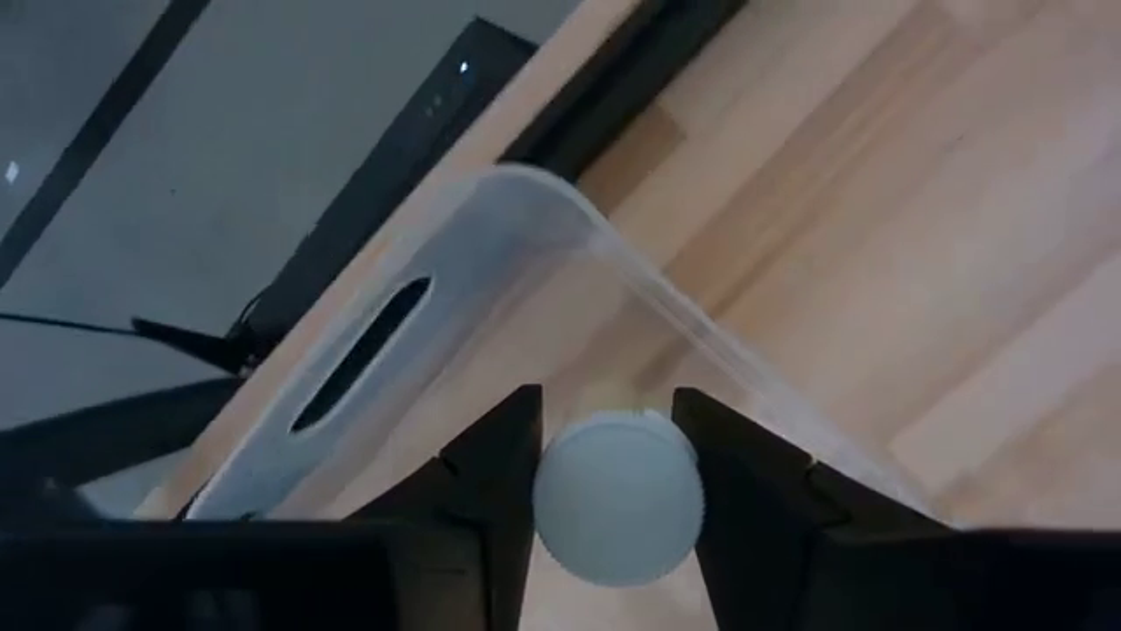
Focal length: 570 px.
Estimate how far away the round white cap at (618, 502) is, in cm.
7.9
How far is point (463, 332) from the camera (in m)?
0.19
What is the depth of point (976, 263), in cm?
16.3
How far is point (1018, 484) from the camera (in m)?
0.17
